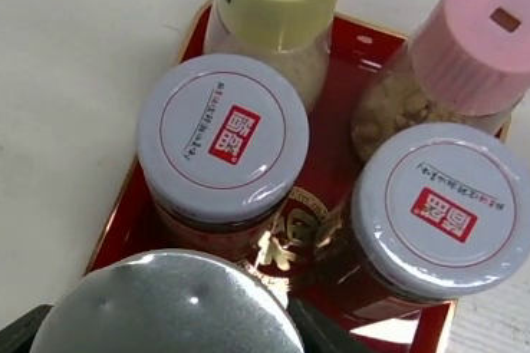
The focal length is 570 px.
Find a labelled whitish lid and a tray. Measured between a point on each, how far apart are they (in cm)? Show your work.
Labelled whitish lid: pixel (223, 122), depth ≈ 20.0 cm
Tray: pixel (414, 345), depth ≈ 26.8 cm
Offset across the image ≈ 13.2 cm
Depth offset = 26.8 − 20.0 = 6.8 cm
Total distance = √(offset across the image² + depth offset²) = √(13.2² + 6.8²) = 14.8 cm
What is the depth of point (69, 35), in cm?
31.9
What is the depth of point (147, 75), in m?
0.312
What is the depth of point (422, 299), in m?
0.197
